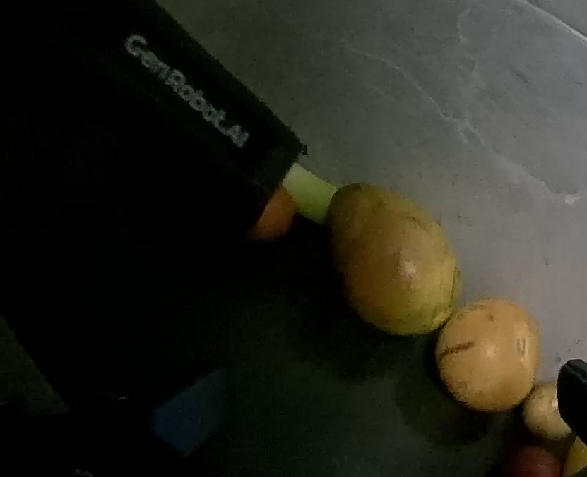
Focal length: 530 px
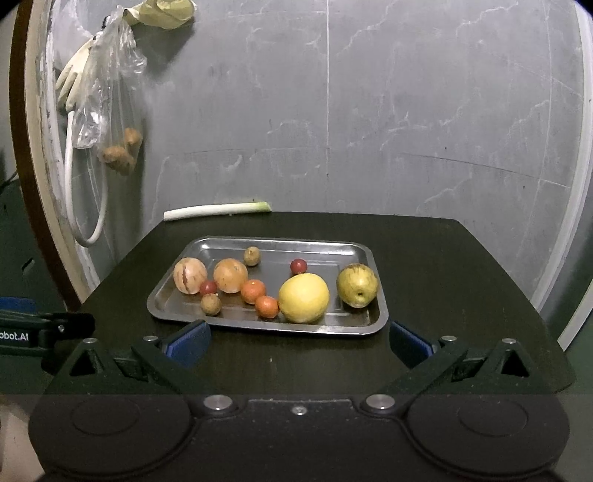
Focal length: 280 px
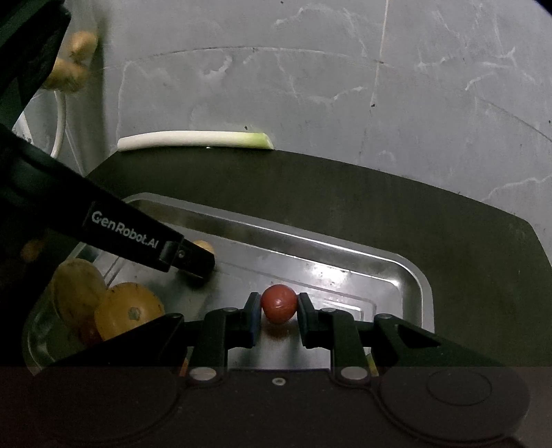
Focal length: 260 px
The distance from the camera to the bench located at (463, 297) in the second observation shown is 34.1 cm.
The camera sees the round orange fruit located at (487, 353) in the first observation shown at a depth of 18.3 cm.
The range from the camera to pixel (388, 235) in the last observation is 22.2 cm.
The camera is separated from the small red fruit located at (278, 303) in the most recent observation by 12.3 cm.
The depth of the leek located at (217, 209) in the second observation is 57.4 cm.
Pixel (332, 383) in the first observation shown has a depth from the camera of 19.9 cm.
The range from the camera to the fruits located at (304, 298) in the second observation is 28.4 cm.
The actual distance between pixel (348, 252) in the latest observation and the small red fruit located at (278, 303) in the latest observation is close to 8.0 cm.
